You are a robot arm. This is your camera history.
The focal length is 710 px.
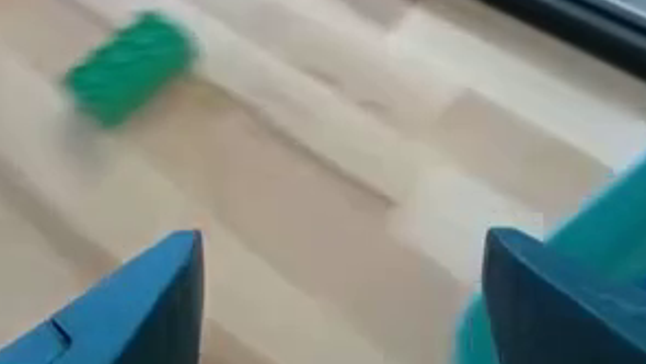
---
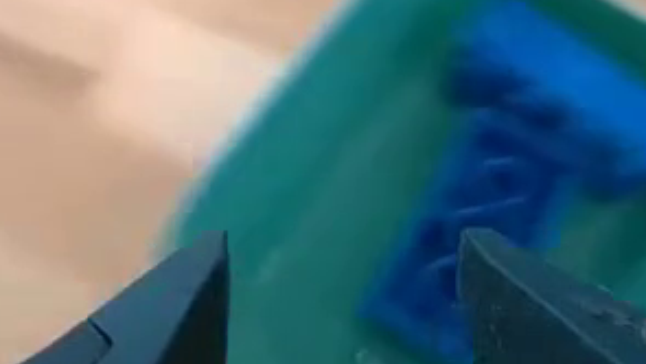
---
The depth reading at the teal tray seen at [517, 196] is 193 mm.
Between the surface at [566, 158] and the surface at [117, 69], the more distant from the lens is the surface at [117, 69].
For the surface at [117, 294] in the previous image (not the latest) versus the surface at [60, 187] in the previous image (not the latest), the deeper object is the surface at [60, 187] in the previous image (not the latest).
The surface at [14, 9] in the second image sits 233 mm from the camera.
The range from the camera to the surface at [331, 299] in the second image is 204 mm.
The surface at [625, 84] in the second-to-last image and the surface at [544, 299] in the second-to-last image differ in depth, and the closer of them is the surface at [544, 299] in the second-to-last image.
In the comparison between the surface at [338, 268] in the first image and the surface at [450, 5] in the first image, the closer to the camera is the surface at [338, 268] in the first image.
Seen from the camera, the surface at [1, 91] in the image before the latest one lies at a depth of 377 mm.
